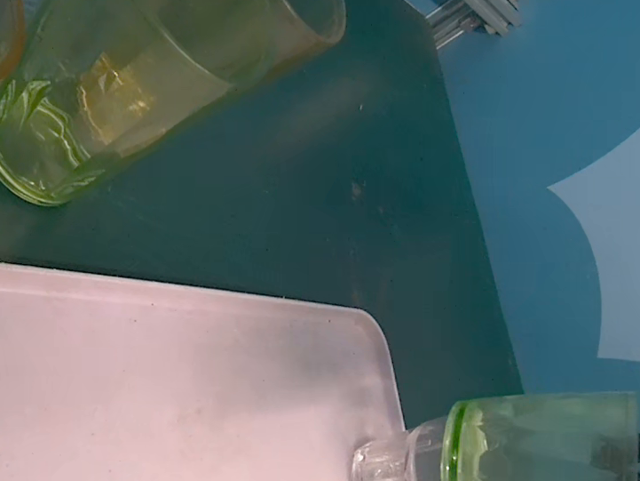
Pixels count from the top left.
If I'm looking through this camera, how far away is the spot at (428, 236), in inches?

Looks like 26 in.

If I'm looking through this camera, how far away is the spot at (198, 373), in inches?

Looks like 14 in.

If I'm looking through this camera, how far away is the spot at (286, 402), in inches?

Looks like 16 in.

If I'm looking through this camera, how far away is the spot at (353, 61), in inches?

Looks like 26 in.

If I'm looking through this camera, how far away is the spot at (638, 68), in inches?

Looks like 31 in.

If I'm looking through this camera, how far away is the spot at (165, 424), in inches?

Looks like 12 in.

